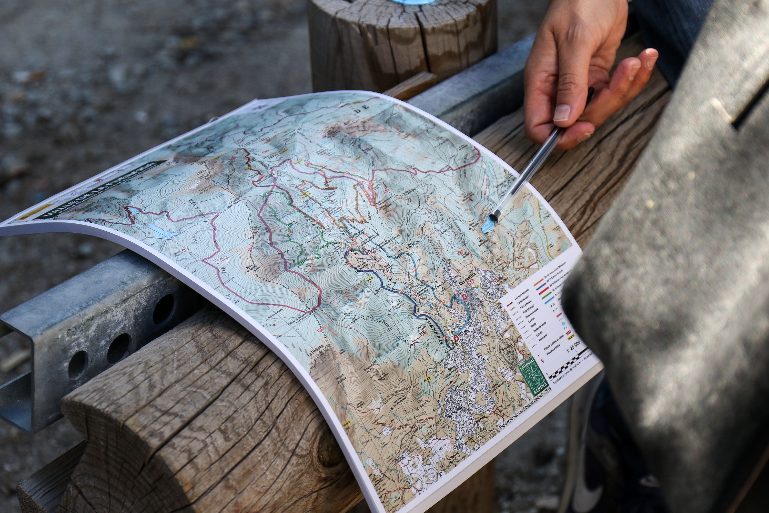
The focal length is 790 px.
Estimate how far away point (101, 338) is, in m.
0.503
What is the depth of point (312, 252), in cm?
52.3
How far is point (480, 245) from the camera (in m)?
0.561
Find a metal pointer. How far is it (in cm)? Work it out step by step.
Pixel: (528, 171)
Opposite edges: (482, 231), (593, 89)
Span in pixels = sqrt((593 - 482)^2 + (231 - 89)^2) = 180 px
True span: about 14.0 cm
Distance = focal length * true span / span in pixels = 790 * 14.0 / 180 = 61.4 cm
